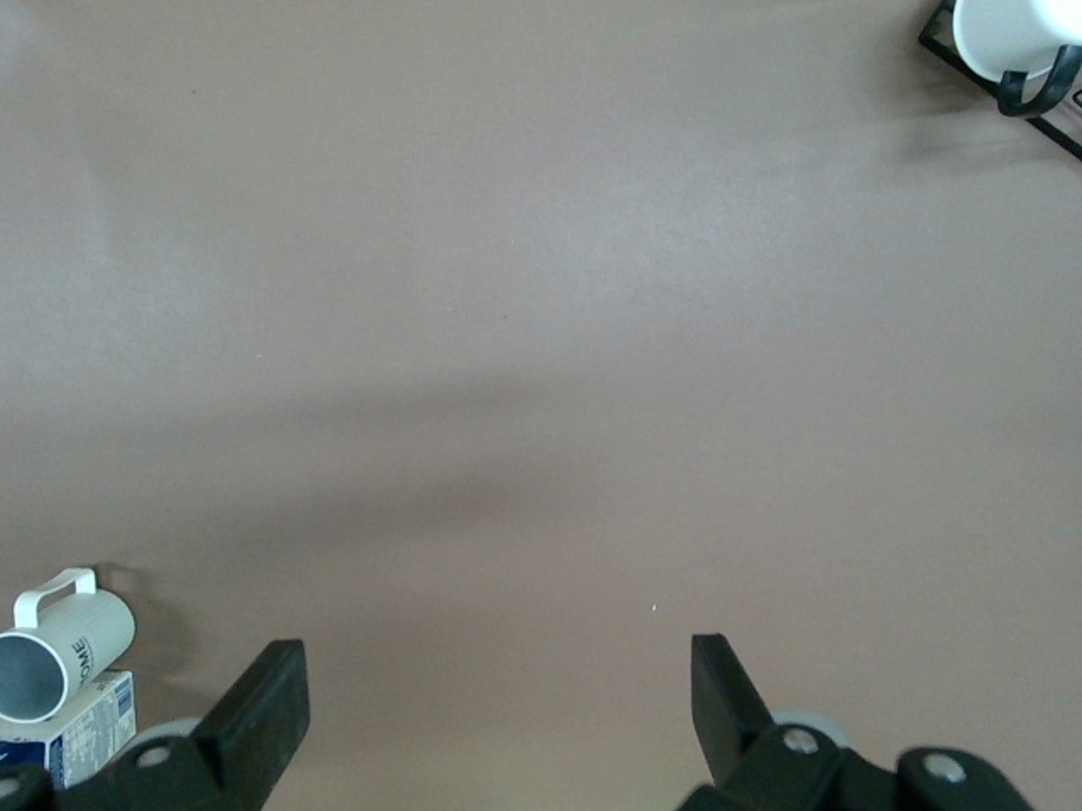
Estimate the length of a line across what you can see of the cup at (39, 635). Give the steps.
True span ≈ 9.3 cm
Opposite edges: (15, 607), (83, 684)
Span in pixels = sqrt((83 - 15)^2 + (684 - 607)^2) = 103 px
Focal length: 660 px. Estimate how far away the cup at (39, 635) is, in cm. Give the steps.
Depth = focal length * true span / span in pixels = 660 * 9.3 / 103 = 59.6 cm
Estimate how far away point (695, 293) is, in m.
0.581
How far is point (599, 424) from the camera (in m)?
0.604
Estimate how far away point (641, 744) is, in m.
0.660
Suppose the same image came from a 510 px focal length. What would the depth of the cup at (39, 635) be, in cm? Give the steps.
Depth = focal length * true span / span in pixels = 510 * 9.3 / 103 = 46.0 cm
